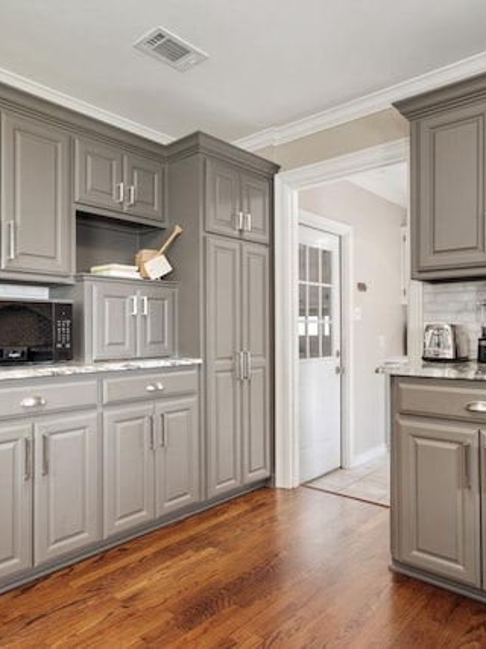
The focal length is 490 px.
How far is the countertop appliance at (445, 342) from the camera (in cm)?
248.4
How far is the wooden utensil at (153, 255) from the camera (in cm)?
301.0
